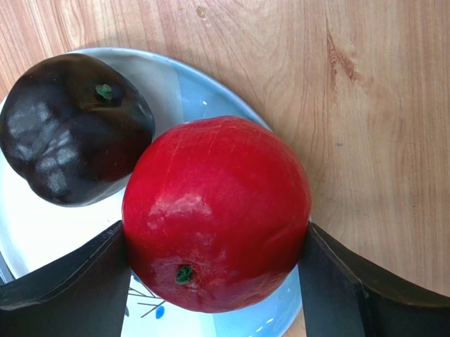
- Can you see a glossy dark purple-brown fruit?
= Yes
- At which pixel can you see a round glossy red fruit, and how far away, in millimeters?
= column 217, row 211, 116 mm
